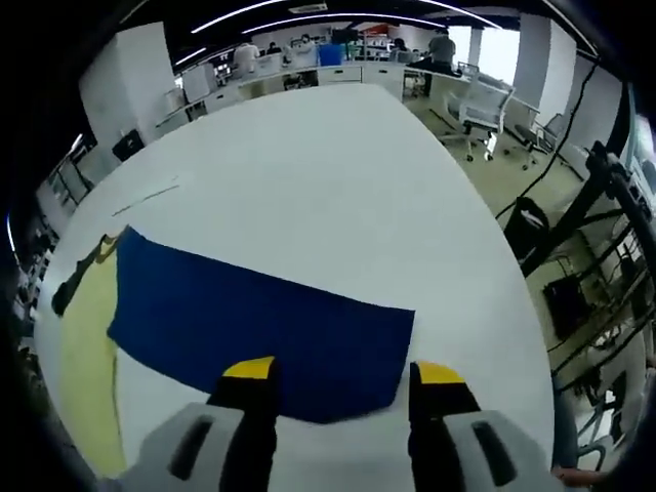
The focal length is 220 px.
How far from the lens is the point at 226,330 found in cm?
14.7

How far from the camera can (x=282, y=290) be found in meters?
0.16

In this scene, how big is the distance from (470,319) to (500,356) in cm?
4.1

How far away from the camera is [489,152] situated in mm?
1731

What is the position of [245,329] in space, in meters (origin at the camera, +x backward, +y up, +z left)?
(-0.148, -0.051, 0.072)

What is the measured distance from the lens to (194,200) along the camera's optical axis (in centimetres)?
25.2

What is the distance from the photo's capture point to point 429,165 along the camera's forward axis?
251mm

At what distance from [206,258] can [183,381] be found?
0.12 m

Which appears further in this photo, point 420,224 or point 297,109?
point 297,109

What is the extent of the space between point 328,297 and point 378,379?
0.07 meters

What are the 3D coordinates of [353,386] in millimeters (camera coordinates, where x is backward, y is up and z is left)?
(-122, -79, -8)

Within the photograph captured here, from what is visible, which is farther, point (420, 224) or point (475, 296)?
point (420, 224)

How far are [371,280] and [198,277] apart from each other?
16.2 cm

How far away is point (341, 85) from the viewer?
59.4cm

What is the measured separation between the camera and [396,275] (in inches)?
6.51

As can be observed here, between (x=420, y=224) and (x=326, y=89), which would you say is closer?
(x=420, y=224)

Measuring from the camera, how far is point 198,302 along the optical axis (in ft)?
0.53
